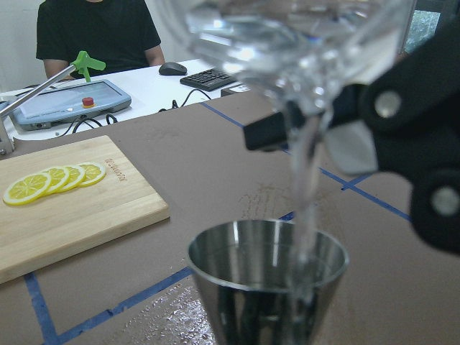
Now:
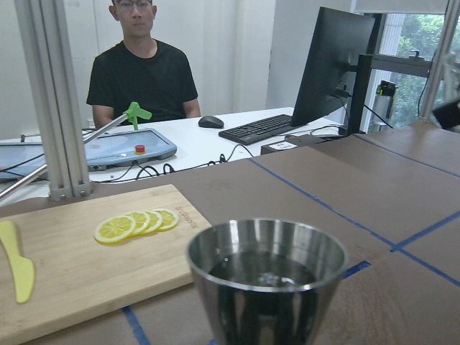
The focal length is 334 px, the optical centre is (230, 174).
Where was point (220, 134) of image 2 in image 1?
[181, 80]
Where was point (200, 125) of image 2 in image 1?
[160, 73]
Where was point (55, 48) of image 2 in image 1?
out of view
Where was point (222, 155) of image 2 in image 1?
[174, 101]
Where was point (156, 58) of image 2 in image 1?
[108, 2]
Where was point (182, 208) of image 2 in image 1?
[112, 160]
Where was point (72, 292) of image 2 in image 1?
out of view
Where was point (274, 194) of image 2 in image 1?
[223, 138]
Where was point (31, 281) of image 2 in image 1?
out of view
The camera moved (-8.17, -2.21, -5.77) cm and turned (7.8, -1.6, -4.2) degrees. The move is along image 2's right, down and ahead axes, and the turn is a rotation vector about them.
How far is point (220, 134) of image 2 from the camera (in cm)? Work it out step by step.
Match in image 1: (181, 80)
Lens distortion: small
Corrected for the turn = (181, 80) rotated by (-7.8, 1.6, 4.2) degrees = (197, 125)
Shift in x = 197 − 220 = -23 px
Pixels from centre = 197 − 230 = -33 px
Depth = (focal length × move right − pixels from centre × move ahead) / shift = (334 × (-8.17) − (-33) × (-5.77)) / (-23) = (-2728.78 − 190.41) / (-23) = -2919.19 / (-23) = 126.9 cm
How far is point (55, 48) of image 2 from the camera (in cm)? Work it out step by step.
Match in image 1: out of view, so can't triangulate
Estimated depth ≈ 49.1 cm
